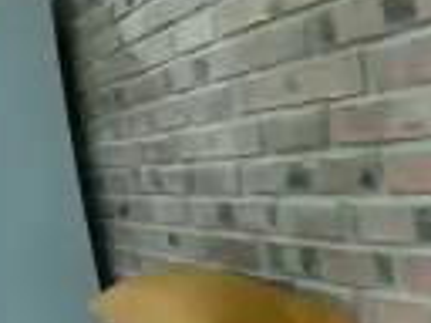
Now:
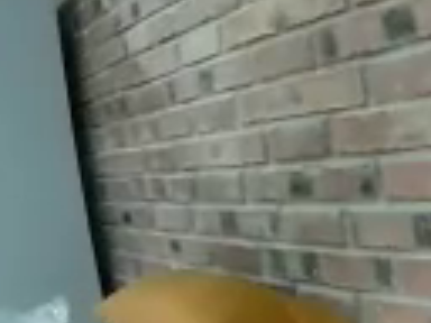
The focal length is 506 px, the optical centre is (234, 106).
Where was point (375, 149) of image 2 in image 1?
[375, 139]
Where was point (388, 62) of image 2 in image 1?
[388, 47]
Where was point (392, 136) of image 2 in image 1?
[392, 125]
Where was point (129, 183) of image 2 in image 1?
[126, 175]
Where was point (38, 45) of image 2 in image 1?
[34, 36]
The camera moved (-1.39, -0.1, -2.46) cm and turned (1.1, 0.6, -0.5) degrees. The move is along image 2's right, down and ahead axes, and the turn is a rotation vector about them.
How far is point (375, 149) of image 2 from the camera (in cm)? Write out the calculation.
Match in image 1: (375, 139)
Lens distortion: small
Without the rotation = (375, 139) rotated by (-1.1, -0.6, 0.5) degrees = (369, 150)
Disparity in x = 369 - 375 = -6 px, too small to triangulate
Estimated depth ≈ 58.2 cm
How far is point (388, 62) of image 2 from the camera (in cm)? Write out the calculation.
Match in image 1: (388, 47)
Lens distortion: small
Without the rotation = (388, 47) rotated by (-1.1, -0.6, 0.5) degrees = (382, 58)
Disparity in x = 382 - 388 = -6 px, too small to triangulate
Estimated depth ≈ 55.5 cm
